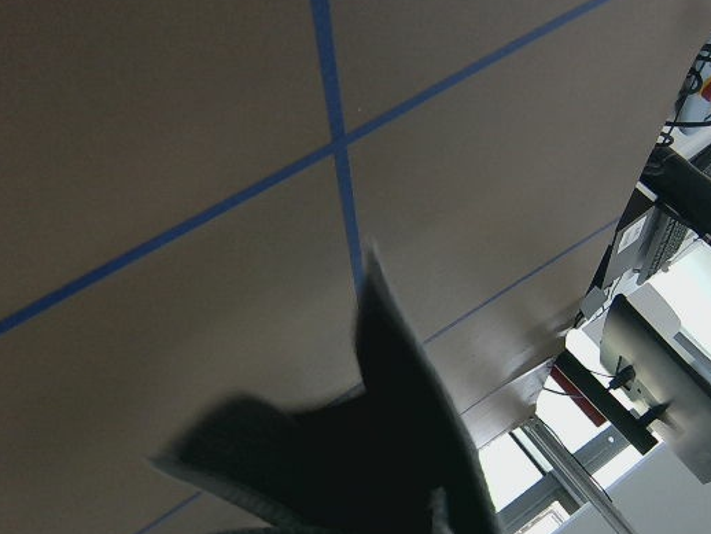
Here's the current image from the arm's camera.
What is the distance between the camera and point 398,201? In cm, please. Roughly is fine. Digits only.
51
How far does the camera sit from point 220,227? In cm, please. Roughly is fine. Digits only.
41
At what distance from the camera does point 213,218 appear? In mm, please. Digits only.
401
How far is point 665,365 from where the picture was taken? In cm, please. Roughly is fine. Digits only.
100
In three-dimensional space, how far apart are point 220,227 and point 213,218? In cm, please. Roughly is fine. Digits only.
1
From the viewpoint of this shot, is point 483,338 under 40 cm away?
no
